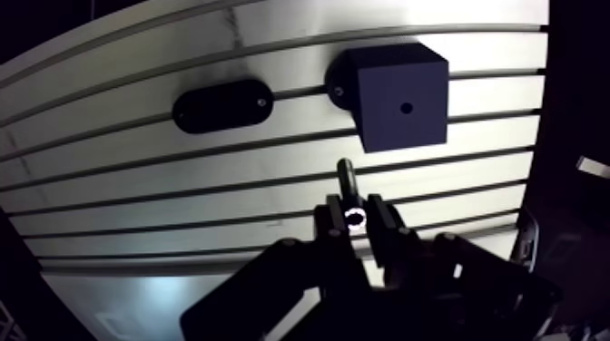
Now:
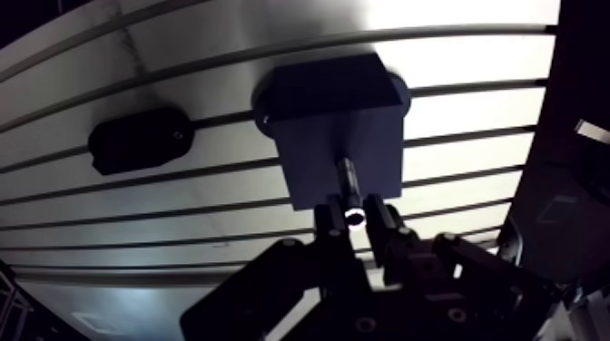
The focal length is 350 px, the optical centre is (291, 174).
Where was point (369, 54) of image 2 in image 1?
[416, 44]
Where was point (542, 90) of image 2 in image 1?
[542, 78]
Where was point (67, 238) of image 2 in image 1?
[115, 219]
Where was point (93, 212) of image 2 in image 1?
[152, 187]
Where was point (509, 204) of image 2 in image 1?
[525, 186]
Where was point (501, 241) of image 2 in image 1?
[520, 225]
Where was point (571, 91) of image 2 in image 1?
[571, 128]
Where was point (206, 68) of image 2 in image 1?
[291, 47]
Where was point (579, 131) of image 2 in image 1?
[580, 167]
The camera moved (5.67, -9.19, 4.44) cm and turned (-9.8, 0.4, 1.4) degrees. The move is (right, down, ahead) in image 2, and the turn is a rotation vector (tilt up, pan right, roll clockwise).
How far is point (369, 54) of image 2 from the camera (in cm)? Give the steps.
Match in image 1: (416, 44)
Lens distortion: too large to triangulate
Estimated depth ≈ 22.9 cm
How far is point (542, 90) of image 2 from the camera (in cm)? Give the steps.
Match in image 1: (542, 78)
Lens distortion: too large to triangulate
Estimated depth ≈ 24.1 cm
